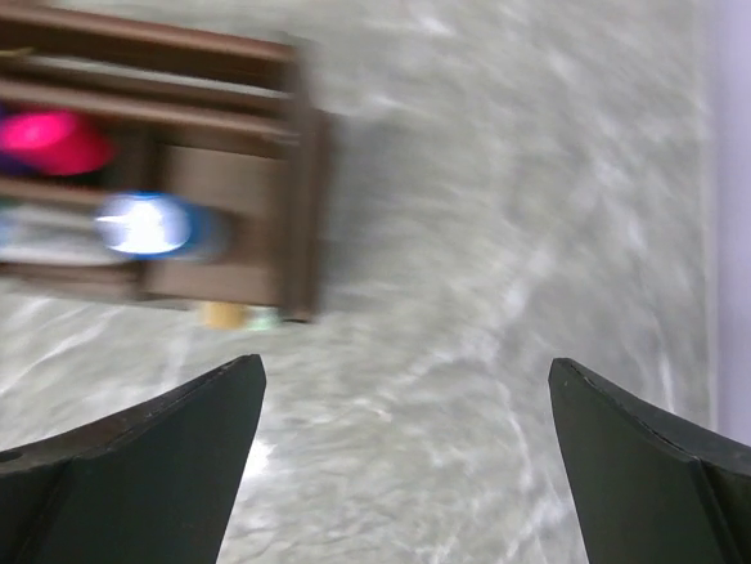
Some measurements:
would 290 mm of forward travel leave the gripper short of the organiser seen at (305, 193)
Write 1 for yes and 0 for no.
0
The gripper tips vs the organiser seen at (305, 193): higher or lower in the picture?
lower
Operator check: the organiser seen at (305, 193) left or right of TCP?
left
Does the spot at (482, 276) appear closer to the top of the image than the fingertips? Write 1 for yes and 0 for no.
1
